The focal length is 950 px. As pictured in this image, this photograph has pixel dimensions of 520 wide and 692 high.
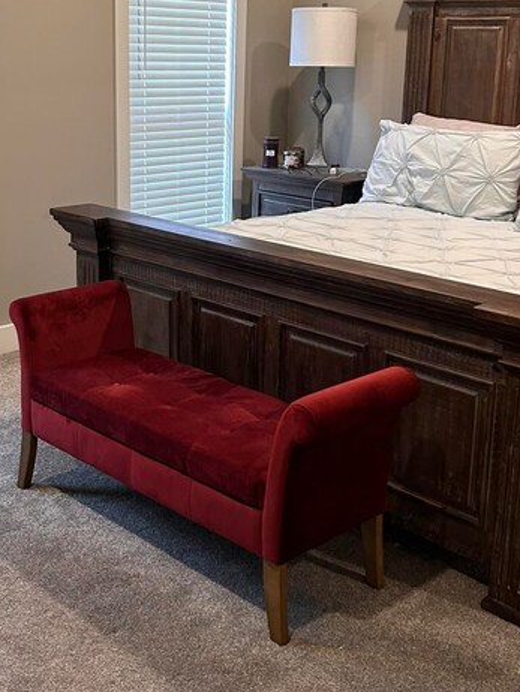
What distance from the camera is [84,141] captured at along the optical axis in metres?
4.57

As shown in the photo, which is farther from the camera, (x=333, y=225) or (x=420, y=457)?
(x=333, y=225)

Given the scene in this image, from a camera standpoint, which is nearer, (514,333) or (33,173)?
(514,333)

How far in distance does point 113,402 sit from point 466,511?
1032 millimetres

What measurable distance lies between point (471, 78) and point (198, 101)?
143cm

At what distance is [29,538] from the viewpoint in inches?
115

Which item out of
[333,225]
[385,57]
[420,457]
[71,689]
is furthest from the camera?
[385,57]

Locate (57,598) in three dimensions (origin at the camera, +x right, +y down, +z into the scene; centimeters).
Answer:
(-55, 68, 262)

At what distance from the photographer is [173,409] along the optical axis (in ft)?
8.96

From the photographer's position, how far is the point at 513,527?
2.50 m

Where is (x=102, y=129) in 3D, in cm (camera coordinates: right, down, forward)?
(-79, -108, 463)

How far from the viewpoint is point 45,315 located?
3009mm

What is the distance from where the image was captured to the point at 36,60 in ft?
14.0

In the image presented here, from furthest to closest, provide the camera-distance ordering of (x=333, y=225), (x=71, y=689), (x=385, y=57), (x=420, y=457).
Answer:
(x=385, y=57) → (x=333, y=225) → (x=420, y=457) → (x=71, y=689)

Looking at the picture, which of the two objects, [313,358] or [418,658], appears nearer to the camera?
[418,658]

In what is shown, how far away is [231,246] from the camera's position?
2950mm

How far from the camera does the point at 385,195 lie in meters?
4.41

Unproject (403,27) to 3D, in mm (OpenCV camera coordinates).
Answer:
(766, -1690, 4954)

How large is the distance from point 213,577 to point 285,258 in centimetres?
93

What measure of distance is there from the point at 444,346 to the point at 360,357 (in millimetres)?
294

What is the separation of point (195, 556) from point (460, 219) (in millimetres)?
2020

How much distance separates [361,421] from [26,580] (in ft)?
3.52

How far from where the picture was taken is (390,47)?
504cm
